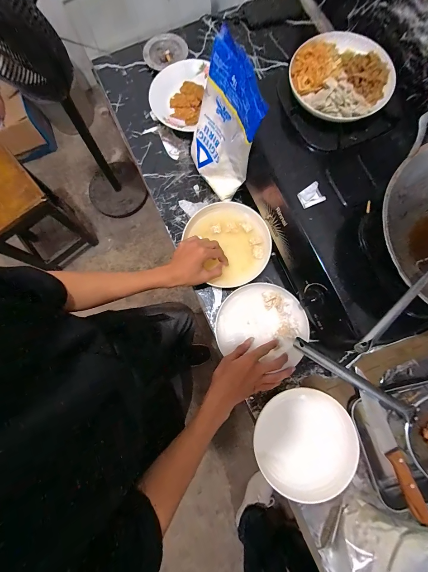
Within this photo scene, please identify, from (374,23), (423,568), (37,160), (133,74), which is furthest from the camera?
(37,160)

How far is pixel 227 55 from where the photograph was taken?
16.00 inches

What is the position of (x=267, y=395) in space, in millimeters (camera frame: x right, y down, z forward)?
(111, 224, 520)

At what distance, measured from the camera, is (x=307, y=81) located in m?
0.460

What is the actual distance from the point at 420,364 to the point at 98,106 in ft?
6.266

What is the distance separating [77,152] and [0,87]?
36.4cm

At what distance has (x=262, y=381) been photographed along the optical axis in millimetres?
464

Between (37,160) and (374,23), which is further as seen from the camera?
(37,160)

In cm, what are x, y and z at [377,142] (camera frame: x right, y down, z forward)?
(31.0, -27.1, 47.7)

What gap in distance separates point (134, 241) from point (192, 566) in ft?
4.990

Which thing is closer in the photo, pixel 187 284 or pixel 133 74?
pixel 187 284

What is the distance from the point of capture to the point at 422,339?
20.35 inches

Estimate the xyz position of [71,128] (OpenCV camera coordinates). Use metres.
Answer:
(-0.749, -0.830, 1.327)

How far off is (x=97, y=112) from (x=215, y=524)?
2220 mm

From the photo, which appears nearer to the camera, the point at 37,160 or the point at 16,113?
the point at 16,113

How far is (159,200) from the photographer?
23.73 inches

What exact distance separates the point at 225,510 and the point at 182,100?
1.558 meters

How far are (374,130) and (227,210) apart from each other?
315 mm

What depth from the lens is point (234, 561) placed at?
105.5cm

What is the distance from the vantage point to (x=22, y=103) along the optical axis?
1151 millimetres

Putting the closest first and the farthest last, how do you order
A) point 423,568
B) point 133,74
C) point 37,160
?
point 423,568 → point 133,74 → point 37,160

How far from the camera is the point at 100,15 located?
2.506 ft

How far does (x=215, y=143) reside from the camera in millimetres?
506
